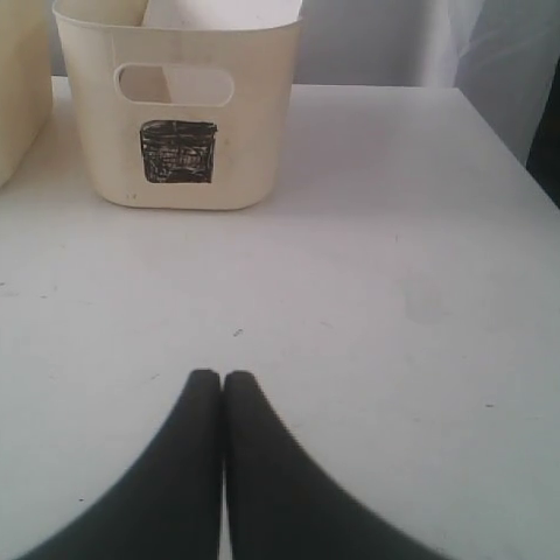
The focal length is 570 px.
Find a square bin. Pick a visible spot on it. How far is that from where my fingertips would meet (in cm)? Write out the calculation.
Where the fingertips would meet: at (213, 406), depth: about 12.0 cm
Square bin: at (251, 128), depth: about 41.0 cm
Ahead = object depth - fingertip depth = 41.0 - 12.0 = 29.0 cm
Right of the fingertips: about 2.6 cm
Down from the fingertips: about -12.1 cm
Straight-line distance = sqrt(ahead^2 + right^2 + down^2) = sqrt(29.0^2 + 2.6^2 + (-12.1)^2) = 31.5 cm
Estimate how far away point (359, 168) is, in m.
0.535
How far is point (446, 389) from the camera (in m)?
0.323
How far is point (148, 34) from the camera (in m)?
0.360
